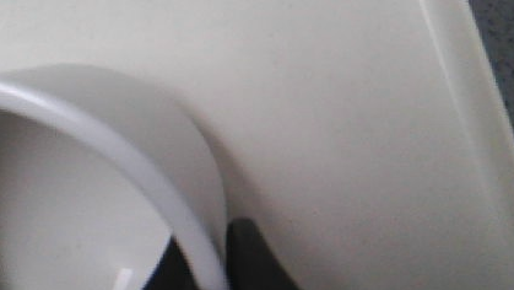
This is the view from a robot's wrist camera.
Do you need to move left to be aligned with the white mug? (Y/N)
Y
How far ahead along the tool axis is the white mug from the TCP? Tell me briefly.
53 mm forward.
